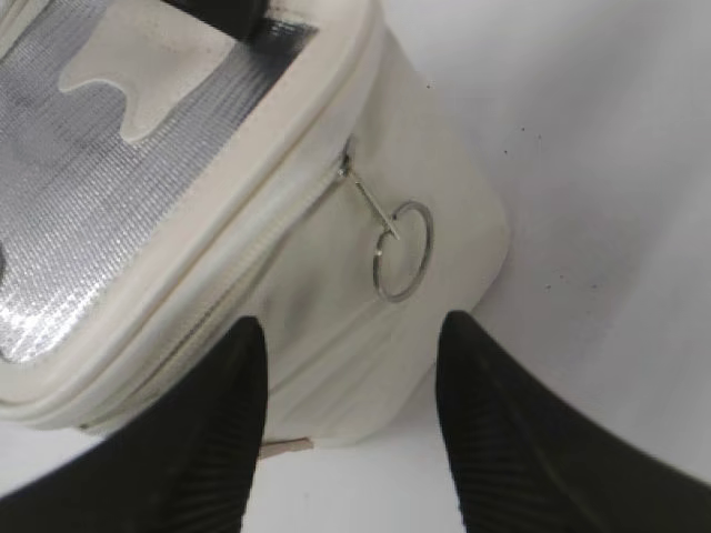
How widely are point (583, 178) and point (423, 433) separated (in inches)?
4.85

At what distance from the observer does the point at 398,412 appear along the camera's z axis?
220 mm

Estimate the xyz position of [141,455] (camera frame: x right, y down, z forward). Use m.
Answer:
(-0.028, 0.027, 0.071)

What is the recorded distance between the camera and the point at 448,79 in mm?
278

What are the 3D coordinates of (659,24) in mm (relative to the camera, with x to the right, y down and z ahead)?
(132, -97, 240)

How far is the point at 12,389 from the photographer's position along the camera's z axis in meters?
0.12

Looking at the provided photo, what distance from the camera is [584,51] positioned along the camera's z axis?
251mm

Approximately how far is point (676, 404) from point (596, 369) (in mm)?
26

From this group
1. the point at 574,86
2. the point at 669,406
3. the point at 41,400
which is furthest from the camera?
the point at 574,86

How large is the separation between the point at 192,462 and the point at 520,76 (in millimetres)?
240

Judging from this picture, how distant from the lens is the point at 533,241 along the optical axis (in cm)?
22.6

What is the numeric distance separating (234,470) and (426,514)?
0.13m

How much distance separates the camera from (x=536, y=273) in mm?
221

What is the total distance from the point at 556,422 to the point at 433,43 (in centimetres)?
25.2

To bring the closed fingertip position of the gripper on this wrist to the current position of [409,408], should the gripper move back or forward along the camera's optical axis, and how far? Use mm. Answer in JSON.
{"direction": "forward", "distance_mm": 100}

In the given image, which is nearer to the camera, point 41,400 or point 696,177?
point 41,400

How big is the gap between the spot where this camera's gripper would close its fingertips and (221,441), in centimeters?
4.1

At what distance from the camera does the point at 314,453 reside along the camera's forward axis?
23.0cm

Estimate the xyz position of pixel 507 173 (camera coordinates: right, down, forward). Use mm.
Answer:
(67, -32, 244)

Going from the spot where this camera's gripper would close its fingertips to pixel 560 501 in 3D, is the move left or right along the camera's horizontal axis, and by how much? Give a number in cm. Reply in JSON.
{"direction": "right", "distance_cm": 2.3}

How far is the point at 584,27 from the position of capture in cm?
25.6

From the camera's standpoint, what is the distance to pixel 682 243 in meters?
0.20

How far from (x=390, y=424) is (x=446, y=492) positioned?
0.108ft

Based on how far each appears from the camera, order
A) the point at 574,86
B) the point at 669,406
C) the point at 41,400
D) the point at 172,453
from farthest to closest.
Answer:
the point at 574,86, the point at 669,406, the point at 41,400, the point at 172,453

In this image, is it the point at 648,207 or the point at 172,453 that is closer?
the point at 172,453

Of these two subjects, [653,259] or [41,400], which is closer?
[41,400]

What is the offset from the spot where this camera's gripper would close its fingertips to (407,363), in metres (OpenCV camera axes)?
(0.019, 0.018, 0.081)
